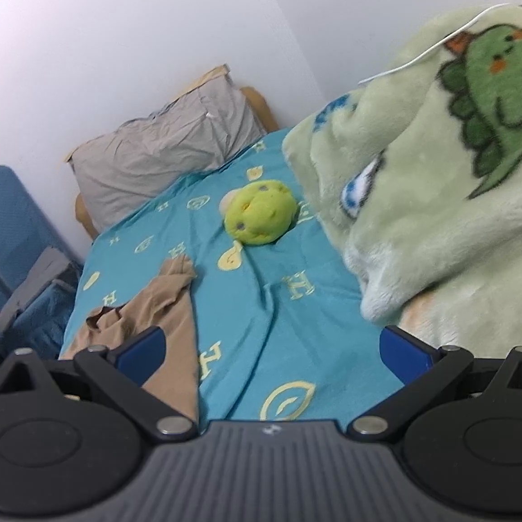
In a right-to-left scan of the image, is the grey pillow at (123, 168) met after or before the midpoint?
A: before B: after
B
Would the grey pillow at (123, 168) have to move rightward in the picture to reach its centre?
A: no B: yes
B
